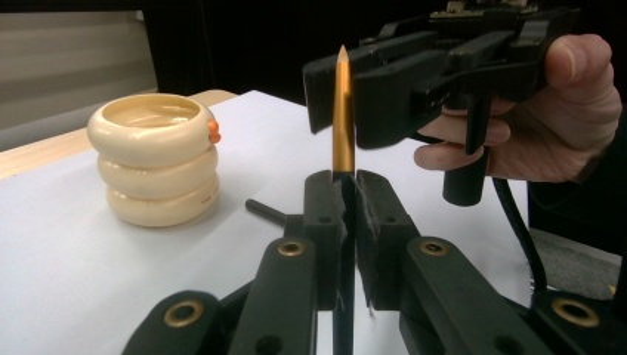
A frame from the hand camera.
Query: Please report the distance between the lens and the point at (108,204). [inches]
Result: Maybe 11.7 inches.
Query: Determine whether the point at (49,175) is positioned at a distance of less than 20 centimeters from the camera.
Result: No
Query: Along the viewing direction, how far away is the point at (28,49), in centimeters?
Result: Close to 119.2 centimeters.
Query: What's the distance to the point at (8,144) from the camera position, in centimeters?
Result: Depth: 123.0 centimeters.
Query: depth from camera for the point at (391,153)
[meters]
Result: It's about 0.486 meters away.
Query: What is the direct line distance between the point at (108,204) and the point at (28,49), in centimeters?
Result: Estimated: 134.8 centimeters.
